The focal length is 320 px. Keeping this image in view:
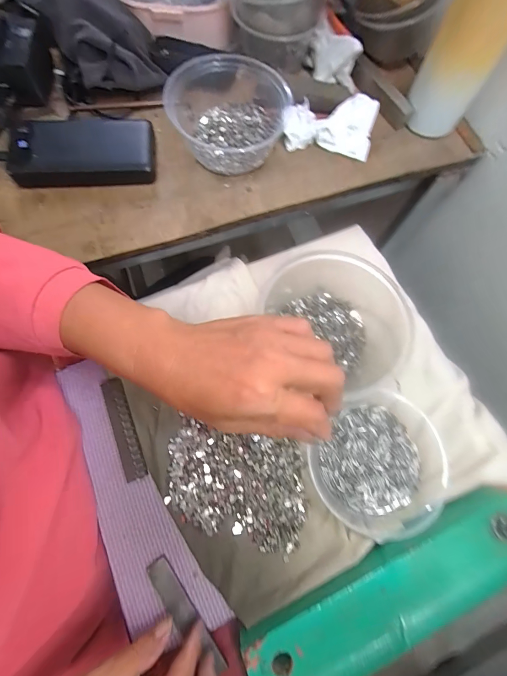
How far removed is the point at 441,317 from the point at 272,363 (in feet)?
1.671

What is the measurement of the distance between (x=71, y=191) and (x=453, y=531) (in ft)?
1.677

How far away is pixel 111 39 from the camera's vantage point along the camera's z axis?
1.233 feet

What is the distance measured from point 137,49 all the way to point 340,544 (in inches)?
22.87

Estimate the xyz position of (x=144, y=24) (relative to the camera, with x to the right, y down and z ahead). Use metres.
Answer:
(-0.136, -0.392, 0.401)

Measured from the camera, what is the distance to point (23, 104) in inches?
15.03

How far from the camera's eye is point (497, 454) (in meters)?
0.316

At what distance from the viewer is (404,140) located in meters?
0.420

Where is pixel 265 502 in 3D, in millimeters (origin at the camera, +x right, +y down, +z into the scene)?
(11, 147, 286)

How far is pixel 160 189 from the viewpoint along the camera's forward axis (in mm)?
377

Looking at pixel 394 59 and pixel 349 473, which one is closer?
pixel 349 473

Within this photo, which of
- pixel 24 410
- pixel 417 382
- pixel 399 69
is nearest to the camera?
pixel 24 410

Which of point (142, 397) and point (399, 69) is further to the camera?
point (399, 69)

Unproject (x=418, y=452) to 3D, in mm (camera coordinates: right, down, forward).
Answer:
(166, 115, 323)

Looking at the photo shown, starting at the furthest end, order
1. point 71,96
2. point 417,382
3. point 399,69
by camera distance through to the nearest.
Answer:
point 399,69 → point 71,96 → point 417,382

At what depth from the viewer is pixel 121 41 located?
37.5 cm

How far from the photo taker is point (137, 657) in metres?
0.239

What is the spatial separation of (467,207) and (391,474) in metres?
0.413

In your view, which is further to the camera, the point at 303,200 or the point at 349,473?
the point at 303,200

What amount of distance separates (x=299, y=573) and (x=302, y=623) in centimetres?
3.8

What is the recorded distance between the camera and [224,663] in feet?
0.870

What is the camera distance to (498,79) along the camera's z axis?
35.4cm

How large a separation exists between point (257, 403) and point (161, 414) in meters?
0.182
